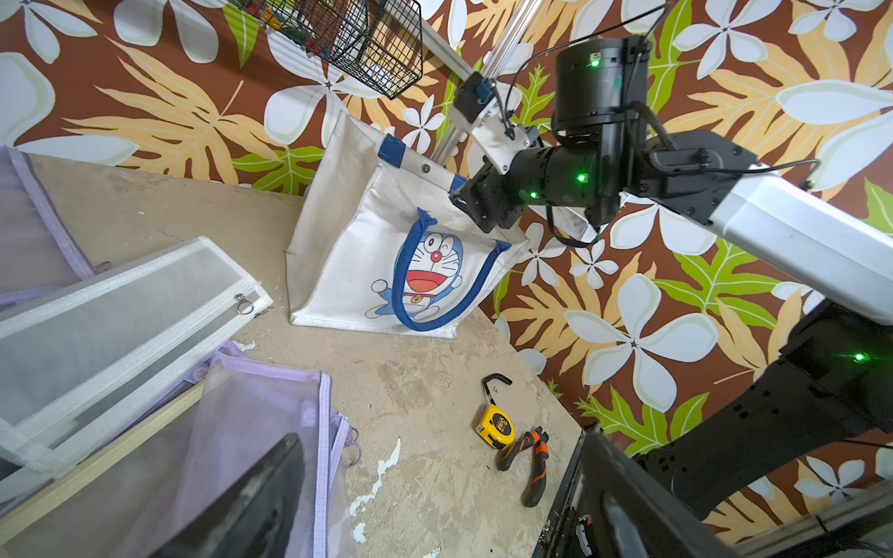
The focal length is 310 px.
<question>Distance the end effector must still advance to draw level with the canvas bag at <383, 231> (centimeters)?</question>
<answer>31.4 cm</answer>
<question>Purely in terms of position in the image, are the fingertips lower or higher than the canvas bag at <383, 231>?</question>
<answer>lower</answer>
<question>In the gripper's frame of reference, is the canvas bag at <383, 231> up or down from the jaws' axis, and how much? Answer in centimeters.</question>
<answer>4.3 cm down</answer>
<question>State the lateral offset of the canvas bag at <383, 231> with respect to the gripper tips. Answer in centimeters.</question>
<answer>7.8 cm to the left</answer>
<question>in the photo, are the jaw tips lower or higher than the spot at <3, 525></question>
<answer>higher</answer>
